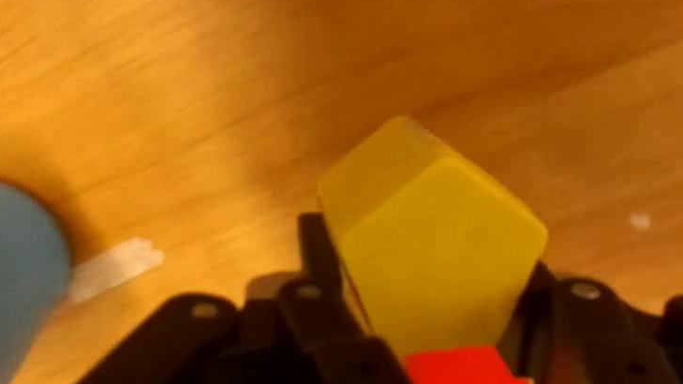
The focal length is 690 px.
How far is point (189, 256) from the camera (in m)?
0.233
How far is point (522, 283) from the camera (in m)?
0.136
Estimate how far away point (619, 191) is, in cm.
20.3
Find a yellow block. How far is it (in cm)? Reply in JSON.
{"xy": [438, 238], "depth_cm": 13.4}
